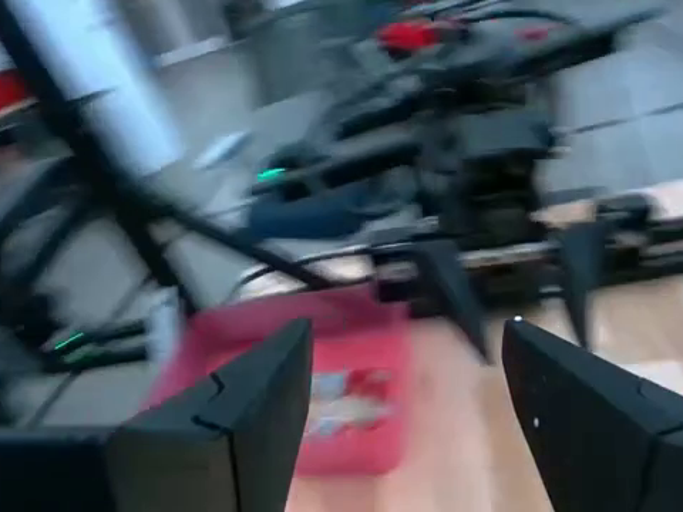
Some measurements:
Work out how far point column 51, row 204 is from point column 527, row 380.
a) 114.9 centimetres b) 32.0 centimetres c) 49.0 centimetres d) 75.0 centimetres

d)

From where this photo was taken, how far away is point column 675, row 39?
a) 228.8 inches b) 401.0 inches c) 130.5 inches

c)

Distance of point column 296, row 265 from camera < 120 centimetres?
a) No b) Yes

b)

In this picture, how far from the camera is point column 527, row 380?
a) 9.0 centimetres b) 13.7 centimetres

a)

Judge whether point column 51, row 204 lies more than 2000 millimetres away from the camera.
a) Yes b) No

b)

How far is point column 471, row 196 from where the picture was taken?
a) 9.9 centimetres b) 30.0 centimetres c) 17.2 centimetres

b)

